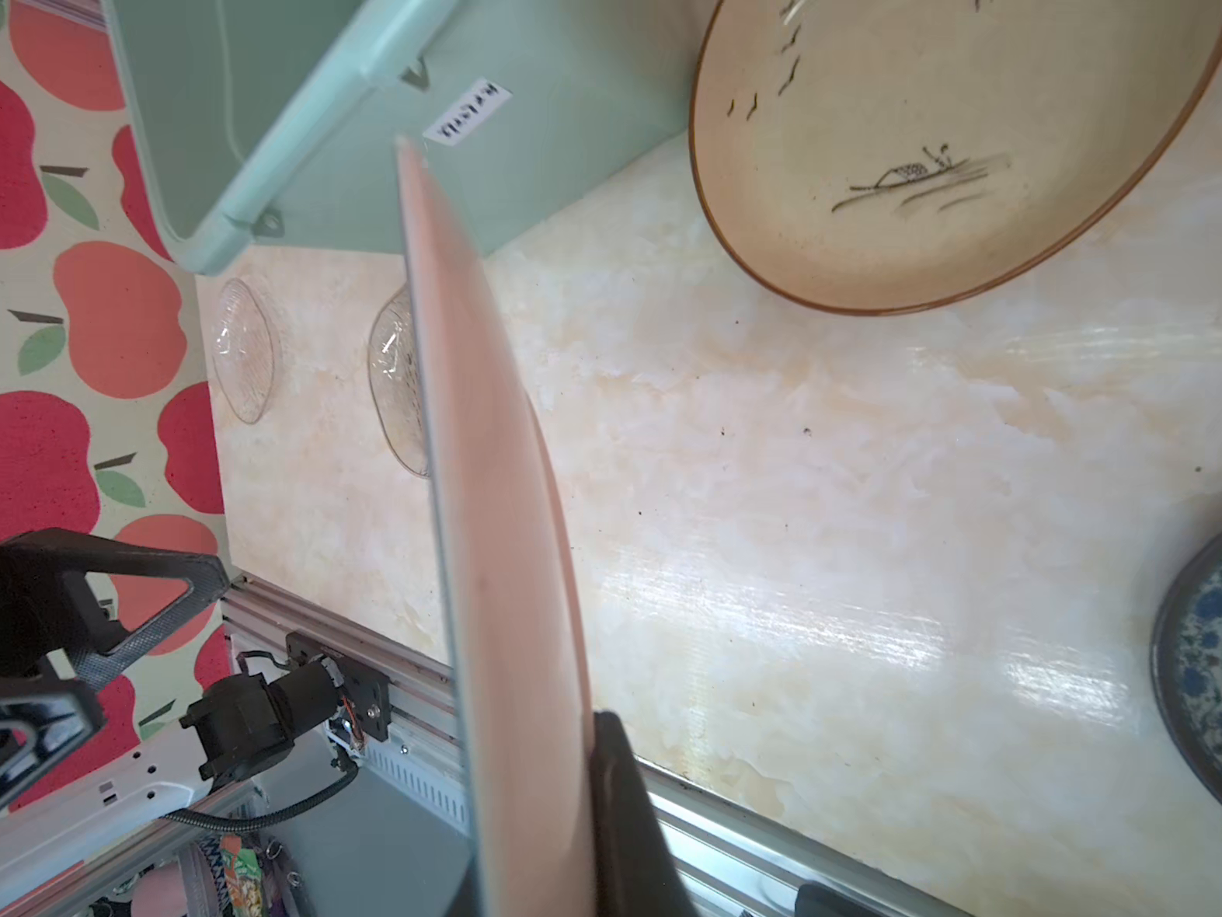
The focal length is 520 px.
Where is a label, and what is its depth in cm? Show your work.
Pixel: (489, 95)
Opposite edges: (438, 142), (498, 85)
Apparent size = sqrt((498 - 438)**2 + (142 - 85)**2) = 83 px
Actual size ~ 3.6 cm
Depth = focal length * actual size / apparent size = 520 * 3.6 / 83 = 22.6 cm
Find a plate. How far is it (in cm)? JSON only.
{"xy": [918, 141], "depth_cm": 23.3}
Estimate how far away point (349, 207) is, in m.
0.256
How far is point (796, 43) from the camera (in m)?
0.254
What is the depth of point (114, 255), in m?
0.683
